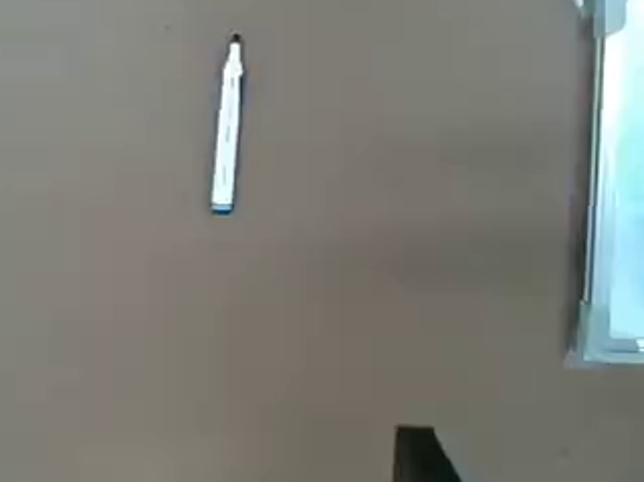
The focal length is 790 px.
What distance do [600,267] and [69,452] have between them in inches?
17.57

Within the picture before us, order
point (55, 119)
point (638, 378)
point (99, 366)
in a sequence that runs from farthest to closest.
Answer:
point (638, 378) > point (99, 366) > point (55, 119)

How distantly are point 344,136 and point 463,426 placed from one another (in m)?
0.255

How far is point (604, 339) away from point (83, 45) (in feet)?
1.517

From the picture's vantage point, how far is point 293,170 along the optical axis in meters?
0.607

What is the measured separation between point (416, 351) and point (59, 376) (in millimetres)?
288

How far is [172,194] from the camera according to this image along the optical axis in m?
0.602

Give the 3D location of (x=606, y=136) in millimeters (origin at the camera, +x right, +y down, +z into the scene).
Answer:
(209, -80, 613)

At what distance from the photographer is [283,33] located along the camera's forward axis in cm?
58.5

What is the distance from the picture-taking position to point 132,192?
598 mm

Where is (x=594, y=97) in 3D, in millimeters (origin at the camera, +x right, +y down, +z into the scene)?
(203, -109, 616)

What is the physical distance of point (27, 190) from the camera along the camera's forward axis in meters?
0.590

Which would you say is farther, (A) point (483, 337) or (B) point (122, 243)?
(A) point (483, 337)

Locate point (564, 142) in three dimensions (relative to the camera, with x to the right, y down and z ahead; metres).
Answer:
(0.182, -0.077, 0.623)

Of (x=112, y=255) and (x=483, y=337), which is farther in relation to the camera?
(x=483, y=337)

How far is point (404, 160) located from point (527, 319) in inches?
6.36

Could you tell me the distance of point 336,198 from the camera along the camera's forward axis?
24.21 inches

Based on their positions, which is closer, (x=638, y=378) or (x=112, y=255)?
(x=112, y=255)

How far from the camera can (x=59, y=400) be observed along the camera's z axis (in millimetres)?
627

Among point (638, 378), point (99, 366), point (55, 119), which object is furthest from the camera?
point (638, 378)

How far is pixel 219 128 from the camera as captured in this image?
59.1 centimetres

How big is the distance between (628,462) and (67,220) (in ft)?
1.615

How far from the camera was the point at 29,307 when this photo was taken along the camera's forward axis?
23.96 inches
